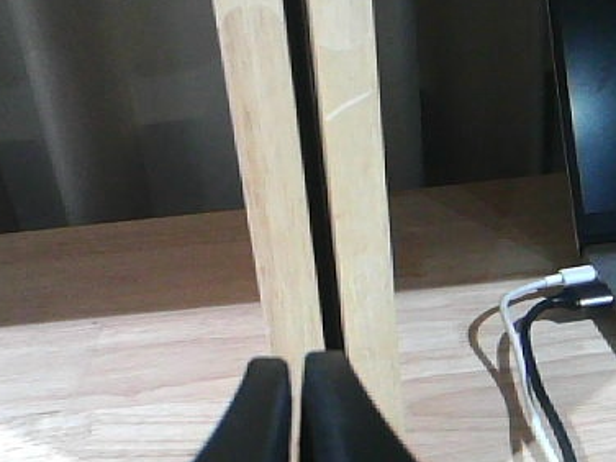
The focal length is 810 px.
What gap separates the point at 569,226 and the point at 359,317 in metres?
0.276

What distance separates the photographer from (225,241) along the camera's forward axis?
1.751 feet

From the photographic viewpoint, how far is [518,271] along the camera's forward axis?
459mm

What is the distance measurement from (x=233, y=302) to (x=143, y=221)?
0.144 metres

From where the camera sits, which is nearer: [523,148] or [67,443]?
[67,443]

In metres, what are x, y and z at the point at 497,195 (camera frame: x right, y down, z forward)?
(0.127, -0.024, 0.548)

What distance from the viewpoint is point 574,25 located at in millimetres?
443

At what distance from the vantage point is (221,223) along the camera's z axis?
56.3 cm

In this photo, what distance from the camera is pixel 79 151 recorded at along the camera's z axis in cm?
64.6

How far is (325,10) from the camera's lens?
21.7cm

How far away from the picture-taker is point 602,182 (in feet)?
1.458

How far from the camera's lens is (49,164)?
0.658 m

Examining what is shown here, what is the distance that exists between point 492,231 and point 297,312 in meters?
0.275

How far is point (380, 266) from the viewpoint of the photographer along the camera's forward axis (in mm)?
255

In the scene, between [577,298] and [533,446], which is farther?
[577,298]

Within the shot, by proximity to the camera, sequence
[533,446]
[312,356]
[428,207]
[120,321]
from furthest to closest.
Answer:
[428,207], [120,321], [533,446], [312,356]

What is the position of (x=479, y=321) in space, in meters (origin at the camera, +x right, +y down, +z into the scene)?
(0.088, 0.047, 0.420)

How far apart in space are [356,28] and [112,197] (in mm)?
477

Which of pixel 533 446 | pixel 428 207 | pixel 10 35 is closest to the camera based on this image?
pixel 533 446

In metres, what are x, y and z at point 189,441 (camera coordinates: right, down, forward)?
(-0.053, 0.094, 0.363)

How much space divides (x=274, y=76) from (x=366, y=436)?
0.478 ft

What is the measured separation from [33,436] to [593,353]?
0.868 ft

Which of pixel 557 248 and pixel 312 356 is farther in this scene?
pixel 557 248
